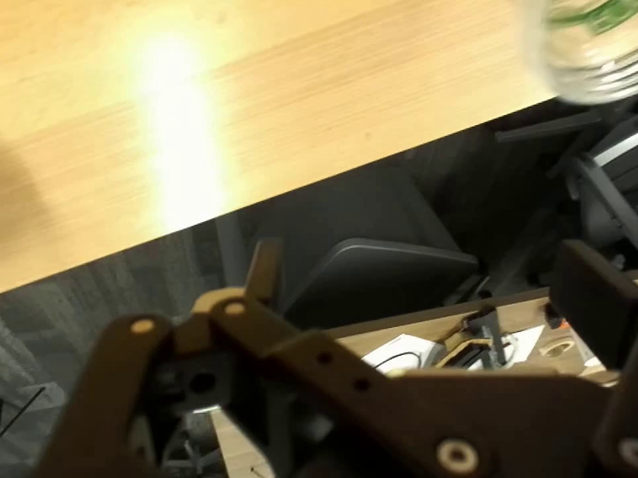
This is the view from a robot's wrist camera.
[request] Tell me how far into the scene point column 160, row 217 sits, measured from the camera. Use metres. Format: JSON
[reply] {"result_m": 0.367}
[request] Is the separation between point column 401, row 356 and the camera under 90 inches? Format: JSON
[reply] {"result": true}
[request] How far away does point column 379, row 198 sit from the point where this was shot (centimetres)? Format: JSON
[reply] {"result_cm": 142.7}
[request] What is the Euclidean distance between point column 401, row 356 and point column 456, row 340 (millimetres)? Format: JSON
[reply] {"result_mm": 148}
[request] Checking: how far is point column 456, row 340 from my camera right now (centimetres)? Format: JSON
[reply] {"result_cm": 124.8}
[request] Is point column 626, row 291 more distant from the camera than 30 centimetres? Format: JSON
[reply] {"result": false}
